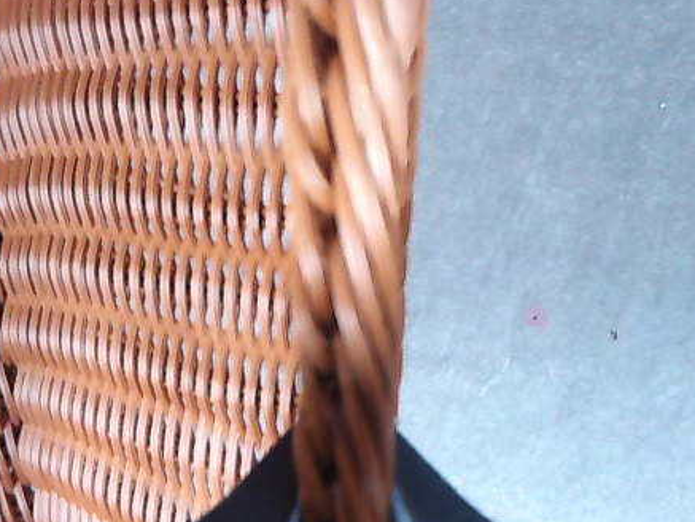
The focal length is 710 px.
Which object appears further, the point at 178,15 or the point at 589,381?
the point at 589,381

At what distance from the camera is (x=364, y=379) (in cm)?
9.0

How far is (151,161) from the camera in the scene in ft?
0.64

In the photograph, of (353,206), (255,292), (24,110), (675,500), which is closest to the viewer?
(353,206)

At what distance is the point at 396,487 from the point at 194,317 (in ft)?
0.34

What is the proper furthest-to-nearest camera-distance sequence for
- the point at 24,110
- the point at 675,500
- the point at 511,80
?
the point at 511,80 → the point at 675,500 → the point at 24,110

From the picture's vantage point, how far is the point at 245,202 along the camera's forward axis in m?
0.17

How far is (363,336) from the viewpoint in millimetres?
89

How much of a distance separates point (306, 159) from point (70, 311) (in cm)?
15.6

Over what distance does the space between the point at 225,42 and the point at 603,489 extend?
0.28m

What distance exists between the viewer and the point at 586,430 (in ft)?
1.14

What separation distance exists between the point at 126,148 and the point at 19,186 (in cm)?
5.5

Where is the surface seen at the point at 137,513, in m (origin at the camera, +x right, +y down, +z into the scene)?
(-0.060, 0.072, 0.202)

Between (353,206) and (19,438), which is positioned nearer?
(353,206)

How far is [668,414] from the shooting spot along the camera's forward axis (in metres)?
0.34

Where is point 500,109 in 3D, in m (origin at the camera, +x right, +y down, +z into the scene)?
(0.078, -0.077, 0.370)

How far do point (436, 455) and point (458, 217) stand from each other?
4.88 inches

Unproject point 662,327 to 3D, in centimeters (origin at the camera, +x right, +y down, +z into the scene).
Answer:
(15.0, 3.2, 34.1)

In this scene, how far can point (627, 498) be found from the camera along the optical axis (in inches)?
13.31

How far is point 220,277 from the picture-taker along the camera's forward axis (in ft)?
0.59

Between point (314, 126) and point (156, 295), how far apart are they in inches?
4.74

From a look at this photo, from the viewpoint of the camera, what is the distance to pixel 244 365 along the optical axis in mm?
177

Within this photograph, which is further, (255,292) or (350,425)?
(255,292)
